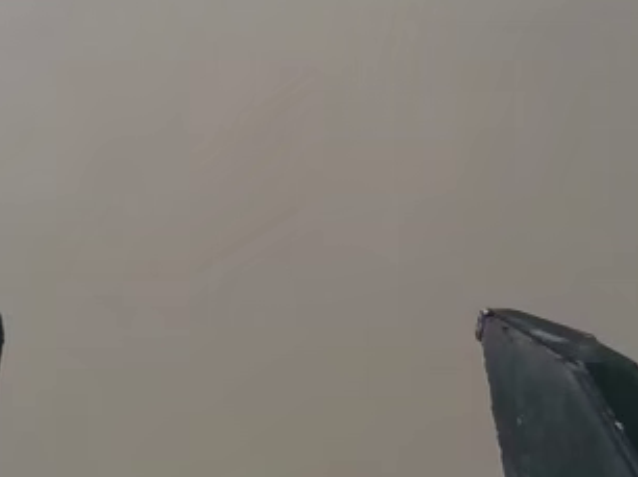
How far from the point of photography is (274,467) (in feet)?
0.688

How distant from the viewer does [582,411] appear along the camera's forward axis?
0.097 meters

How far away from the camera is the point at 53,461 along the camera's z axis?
19.6cm

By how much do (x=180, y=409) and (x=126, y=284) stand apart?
4.9cm

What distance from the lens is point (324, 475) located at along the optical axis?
8.31 inches

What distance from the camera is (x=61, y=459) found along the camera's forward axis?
7.74 inches

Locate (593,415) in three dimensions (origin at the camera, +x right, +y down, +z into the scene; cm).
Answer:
(3.0, 2.0, 9.5)

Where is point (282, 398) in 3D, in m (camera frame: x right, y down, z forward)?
(-0.010, 0.044, 0.227)

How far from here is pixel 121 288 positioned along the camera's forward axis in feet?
0.804

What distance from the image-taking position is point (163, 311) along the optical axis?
242 mm

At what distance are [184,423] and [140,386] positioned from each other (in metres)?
0.017

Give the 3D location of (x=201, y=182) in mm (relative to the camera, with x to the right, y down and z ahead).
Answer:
(-42, -20, 293)

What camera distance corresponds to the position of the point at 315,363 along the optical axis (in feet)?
0.787

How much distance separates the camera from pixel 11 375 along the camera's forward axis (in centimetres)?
21.2

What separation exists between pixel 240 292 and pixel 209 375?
0.117ft
